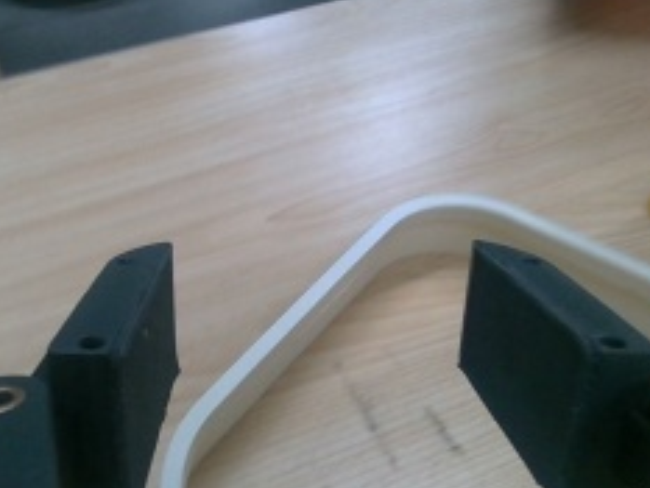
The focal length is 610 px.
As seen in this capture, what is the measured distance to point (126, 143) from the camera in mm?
310

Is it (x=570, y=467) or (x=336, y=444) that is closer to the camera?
(x=570, y=467)

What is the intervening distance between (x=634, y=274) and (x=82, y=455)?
229mm

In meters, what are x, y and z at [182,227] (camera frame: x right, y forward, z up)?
(-0.065, 0.269, 0.008)

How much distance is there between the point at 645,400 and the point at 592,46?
1.238 ft

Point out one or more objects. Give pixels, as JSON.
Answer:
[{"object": "ring", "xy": [336, 296]}]

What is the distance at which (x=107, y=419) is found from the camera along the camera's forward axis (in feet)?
0.228

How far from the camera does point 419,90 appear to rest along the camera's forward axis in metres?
0.357

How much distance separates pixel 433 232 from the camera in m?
0.253

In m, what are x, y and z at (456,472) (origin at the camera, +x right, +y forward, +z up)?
(0.041, 0.198, -0.073)

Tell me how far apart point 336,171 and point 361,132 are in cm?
3.6

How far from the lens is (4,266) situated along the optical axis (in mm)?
246

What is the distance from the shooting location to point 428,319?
0.788 feet

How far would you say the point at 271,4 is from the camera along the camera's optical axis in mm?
1758

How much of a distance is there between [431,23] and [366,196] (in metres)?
0.184

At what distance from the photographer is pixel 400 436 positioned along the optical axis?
0.673 feet

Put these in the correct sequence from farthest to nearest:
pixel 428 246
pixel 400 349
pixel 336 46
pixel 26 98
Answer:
pixel 336 46, pixel 26 98, pixel 428 246, pixel 400 349

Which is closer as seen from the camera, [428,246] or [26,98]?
[428,246]
